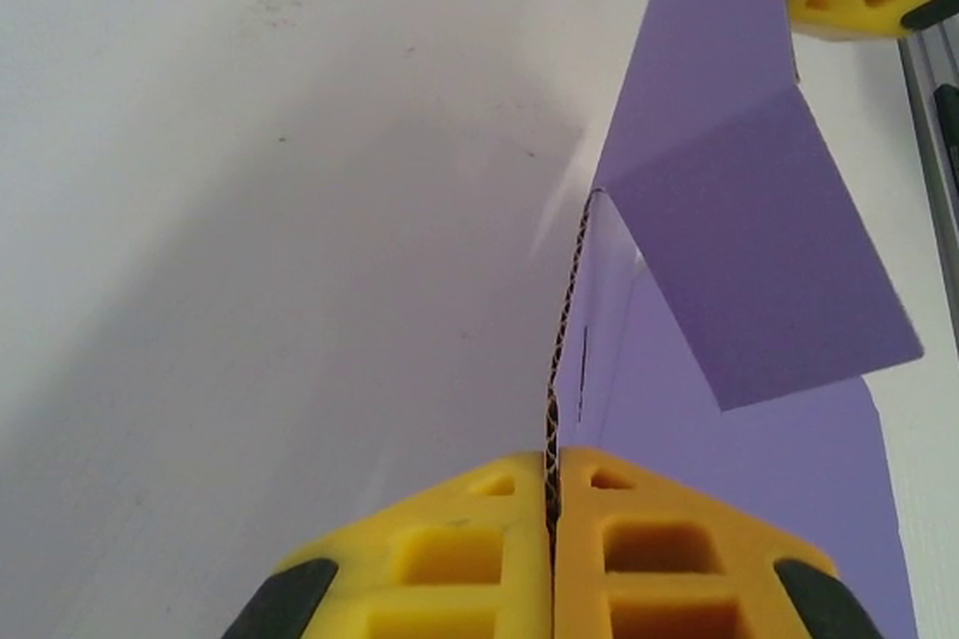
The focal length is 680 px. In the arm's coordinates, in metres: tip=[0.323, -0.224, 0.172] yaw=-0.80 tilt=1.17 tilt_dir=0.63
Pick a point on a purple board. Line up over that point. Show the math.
Purple board: at (717, 170)
Spot straight below the gripper: below the picture
Error right in the picture: about 0.031 m
Error up in the picture: about 0.061 m
Picture right, in the arm's axes = (cos(yaw), sin(yaw)) = (cos(-0.80), sin(-0.80)) = (0.697, -0.717)
Picture up, in the arm's axes = (-sin(yaw), cos(yaw)) = (0.717, 0.697)
Move = error right * picture right + error up * picture up = 0.031 * (0.697, -0.717) + 0.061 * (0.717, 0.697) = (0.065, 0.020) m
Target = tip + move = (0.323, -0.224) + (0.065, 0.020) = (0.388, -0.204) m
Distance to move = sqrt(0.065^2 + 0.020^2) = 0.068 m
Lined up before the move (within 0.02 m)? 0.068 >= 0.02, so no
